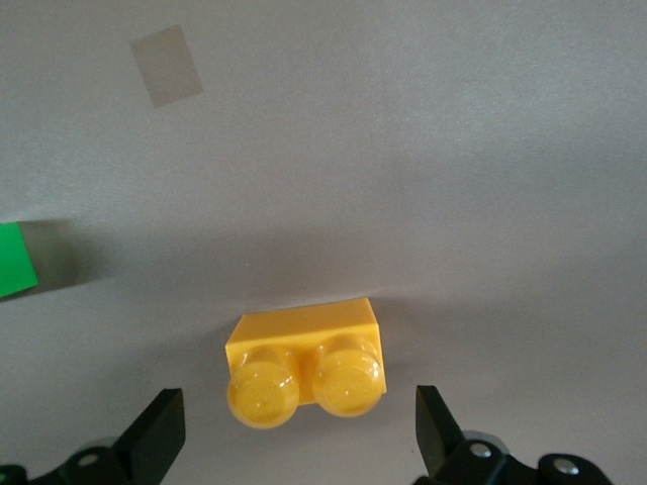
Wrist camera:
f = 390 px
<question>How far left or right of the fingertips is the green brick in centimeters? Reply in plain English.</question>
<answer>12.8 cm to the left.</answer>
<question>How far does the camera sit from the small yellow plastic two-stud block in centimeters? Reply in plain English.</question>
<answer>It's about 15.7 cm away.</answer>
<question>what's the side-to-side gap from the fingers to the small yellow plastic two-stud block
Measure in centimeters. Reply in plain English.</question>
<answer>Something like 0.3 cm to the left.</answer>
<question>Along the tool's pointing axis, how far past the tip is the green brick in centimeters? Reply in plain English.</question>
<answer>It's 1.4 cm.</answer>
